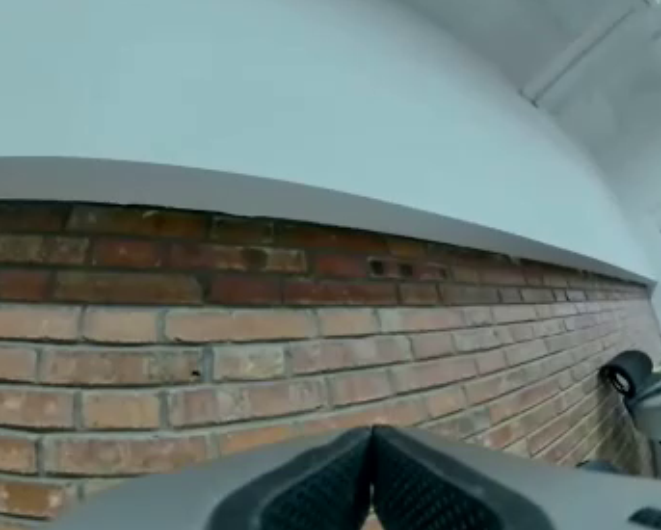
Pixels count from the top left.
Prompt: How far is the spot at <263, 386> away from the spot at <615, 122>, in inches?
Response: ~151.5 in

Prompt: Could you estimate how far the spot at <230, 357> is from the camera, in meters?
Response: ~0.400 m

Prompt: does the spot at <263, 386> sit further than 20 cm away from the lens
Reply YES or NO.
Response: YES

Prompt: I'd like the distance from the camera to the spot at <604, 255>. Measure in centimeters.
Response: ~95.7 cm

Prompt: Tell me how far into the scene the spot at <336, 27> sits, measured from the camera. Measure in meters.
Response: ~0.761 m

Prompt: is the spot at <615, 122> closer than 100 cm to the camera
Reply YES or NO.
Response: NO

